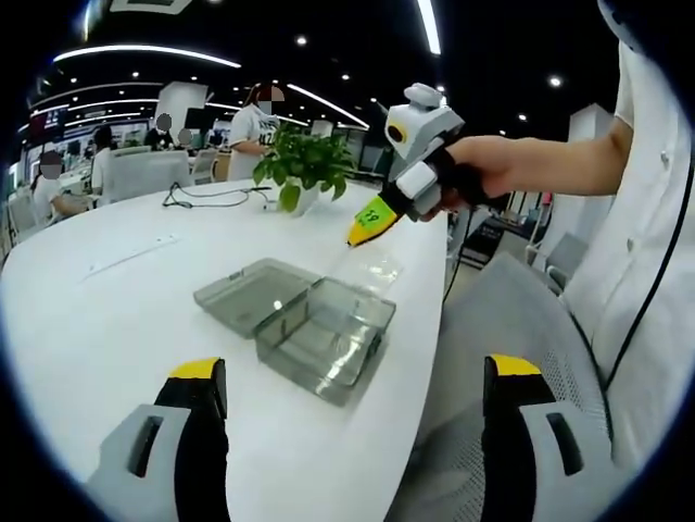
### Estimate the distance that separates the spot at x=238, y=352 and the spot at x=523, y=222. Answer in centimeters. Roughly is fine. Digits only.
348

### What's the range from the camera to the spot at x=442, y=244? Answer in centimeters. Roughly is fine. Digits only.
84

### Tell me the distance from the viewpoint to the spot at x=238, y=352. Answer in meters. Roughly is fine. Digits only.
0.23

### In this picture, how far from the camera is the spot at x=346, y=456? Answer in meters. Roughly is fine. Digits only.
0.15

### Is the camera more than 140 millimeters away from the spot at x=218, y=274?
yep

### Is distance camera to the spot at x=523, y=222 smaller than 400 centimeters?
yep

